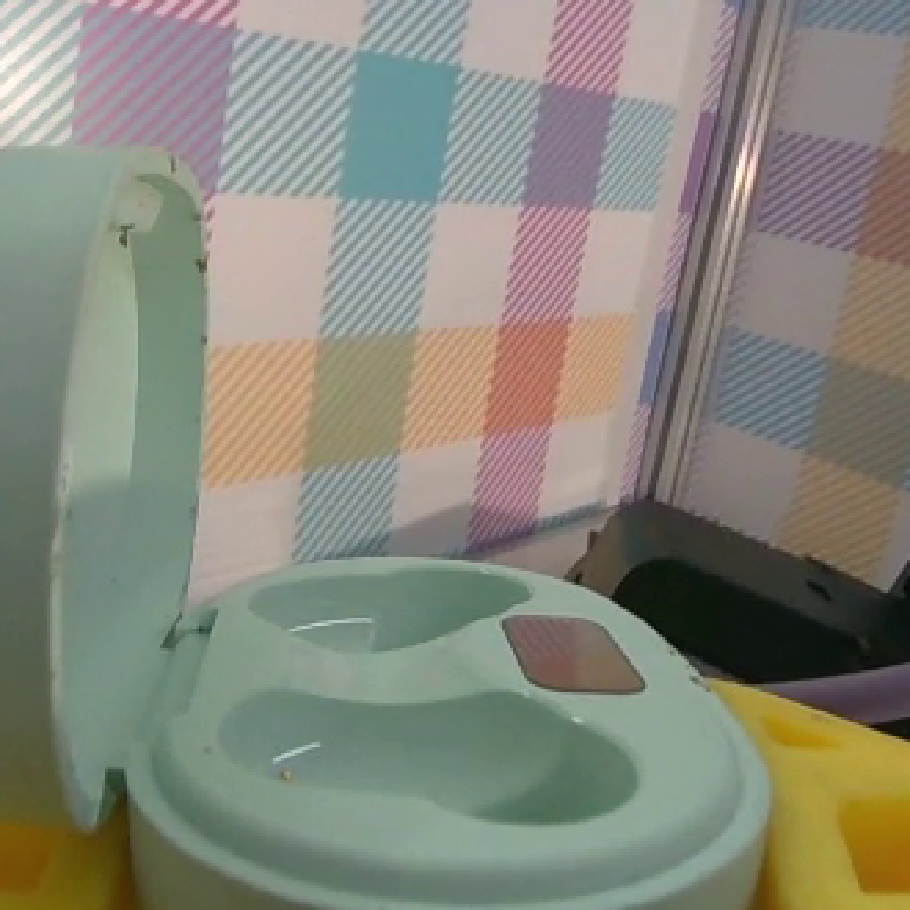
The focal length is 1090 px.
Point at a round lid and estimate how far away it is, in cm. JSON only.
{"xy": [45, 437], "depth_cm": 5.6}
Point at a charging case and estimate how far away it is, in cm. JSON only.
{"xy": [467, 765], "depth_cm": 7.0}
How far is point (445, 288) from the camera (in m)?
0.75
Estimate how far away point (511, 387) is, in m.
0.83
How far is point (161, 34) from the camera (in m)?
0.54
